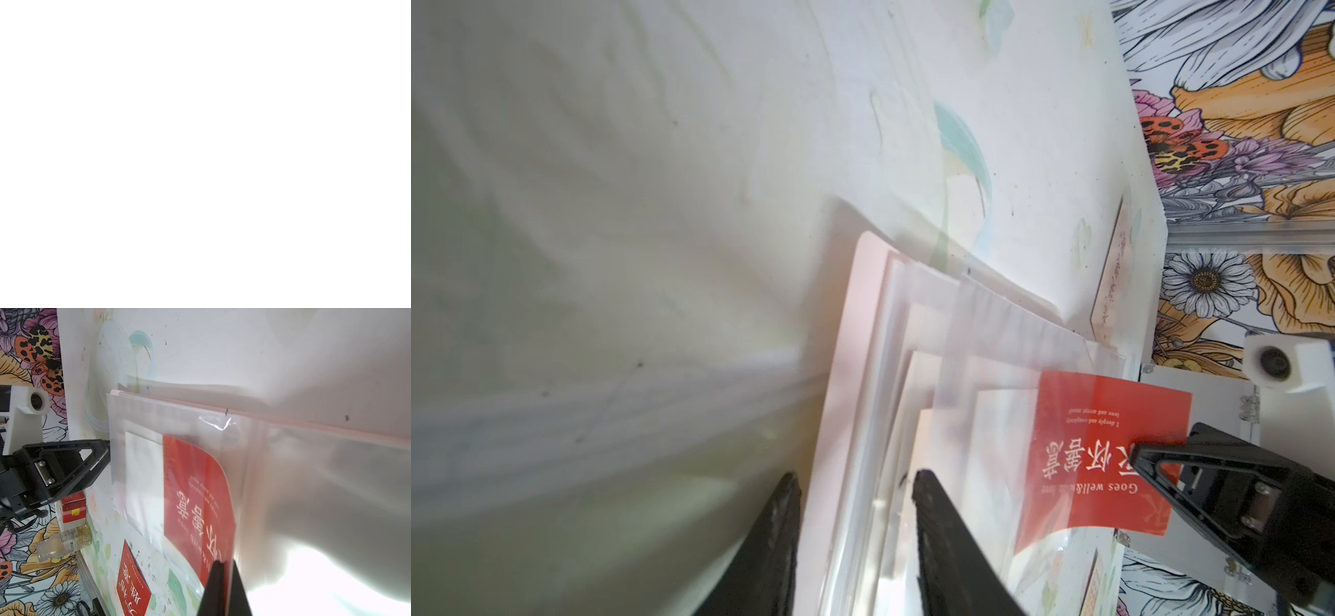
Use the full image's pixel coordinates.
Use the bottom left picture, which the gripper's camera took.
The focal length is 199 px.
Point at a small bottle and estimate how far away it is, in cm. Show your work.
Position in the image: (63, 542)
Opposite edges: (60, 532), (67, 554)
Apparent size = √((67 − 60)² + (554 − 532)²) = 23 px
Physical size ≈ 4.9 cm
Distance = focal length × physical size ÷ apparent size = 199 × 4.9 ÷ 23 = 42.4 cm
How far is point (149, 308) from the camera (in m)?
0.197
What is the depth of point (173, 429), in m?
0.169
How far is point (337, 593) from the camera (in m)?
0.102
